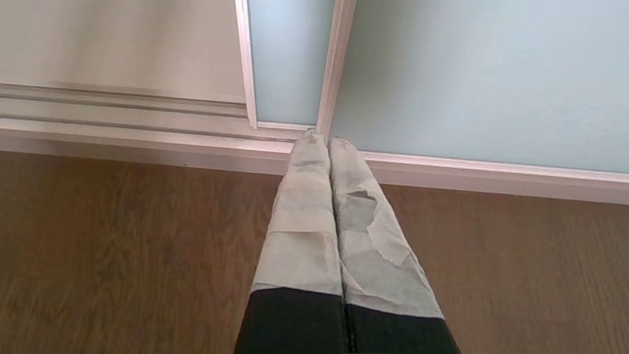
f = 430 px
<question>What is the depth value of pixel <554, 45>, in inches? Round it.</question>
<answer>Approximately 18 inches.</answer>
<question>What is the depth value of pixel <601, 332>, in inches? Round it.</question>
<answer>Approximately 28 inches.</answer>
<question>What is the depth value of pixel <101, 135>, in inches? Round it.</question>
<answer>Approximately 27 inches.</answer>
<question>What is the depth value of pixel <529, 36>, in inches? Round it.</question>
<answer>Approximately 18 inches.</answer>
